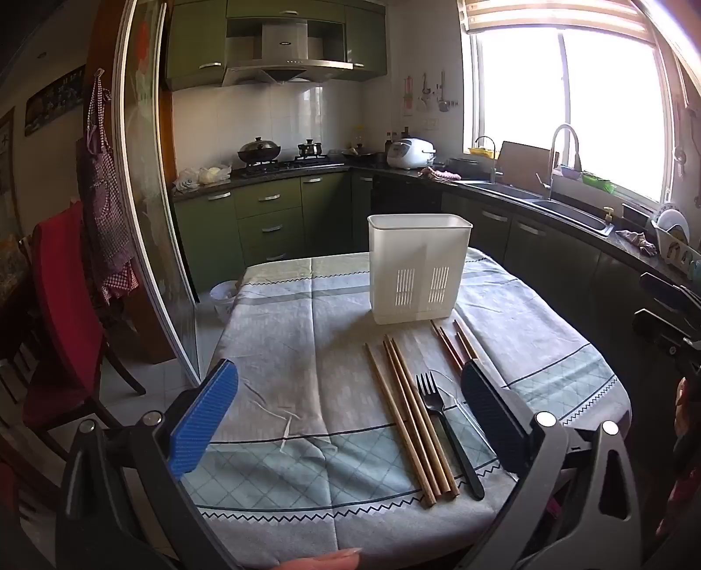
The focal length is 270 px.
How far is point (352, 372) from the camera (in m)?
0.331
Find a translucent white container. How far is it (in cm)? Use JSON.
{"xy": [417, 252], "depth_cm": 34.9}
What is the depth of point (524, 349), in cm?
34.0
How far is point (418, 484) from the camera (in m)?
0.198
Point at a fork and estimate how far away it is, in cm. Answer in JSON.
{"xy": [432, 398], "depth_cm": 28.5}
